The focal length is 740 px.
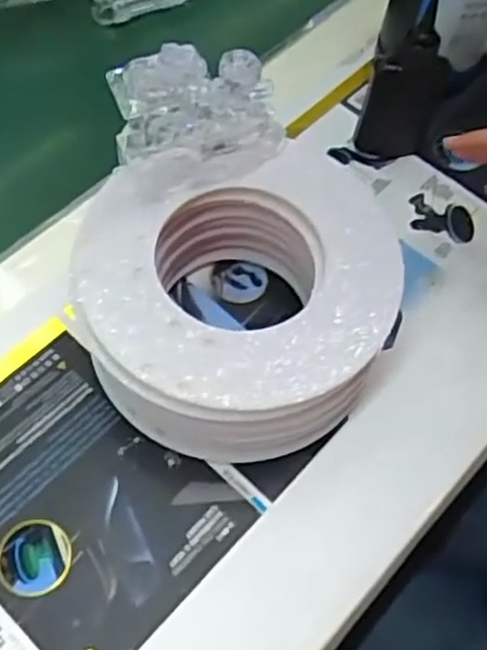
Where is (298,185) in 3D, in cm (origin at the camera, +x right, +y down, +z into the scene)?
(4.4, -11.0, 57.8)

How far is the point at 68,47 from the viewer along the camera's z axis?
675 mm

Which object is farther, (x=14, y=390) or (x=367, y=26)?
(x=367, y=26)

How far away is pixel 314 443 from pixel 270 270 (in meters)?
0.130

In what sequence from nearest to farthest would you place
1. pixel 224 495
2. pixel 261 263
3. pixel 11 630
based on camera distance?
pixel 11 630 → pixel 224 495 → pixel 261 263

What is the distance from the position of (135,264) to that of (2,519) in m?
0.173

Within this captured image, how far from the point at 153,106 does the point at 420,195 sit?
10.30 inches

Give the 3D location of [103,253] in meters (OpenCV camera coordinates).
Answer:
(-0.084, -0.042, 0.438)

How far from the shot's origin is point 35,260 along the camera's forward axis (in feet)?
1.782

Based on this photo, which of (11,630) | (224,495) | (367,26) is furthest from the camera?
(367,26)

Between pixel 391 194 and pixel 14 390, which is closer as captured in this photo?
pixel 14 390

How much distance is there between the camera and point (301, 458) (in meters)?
0.477

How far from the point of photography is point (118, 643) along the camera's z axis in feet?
1.378

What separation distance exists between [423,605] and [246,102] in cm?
40.6

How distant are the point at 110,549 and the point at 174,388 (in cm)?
11.6

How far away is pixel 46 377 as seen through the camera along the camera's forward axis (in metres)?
0.491

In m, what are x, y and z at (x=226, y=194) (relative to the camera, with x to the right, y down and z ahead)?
(-0.011, -0.084, 0.472)

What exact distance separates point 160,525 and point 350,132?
13.63 inches

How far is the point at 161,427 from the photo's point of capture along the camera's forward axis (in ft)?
1.522

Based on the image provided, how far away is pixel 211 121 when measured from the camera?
43.2cm

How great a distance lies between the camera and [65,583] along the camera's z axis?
0.433 m

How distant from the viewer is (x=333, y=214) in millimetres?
568

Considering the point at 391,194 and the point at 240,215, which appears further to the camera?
the point at 391,194
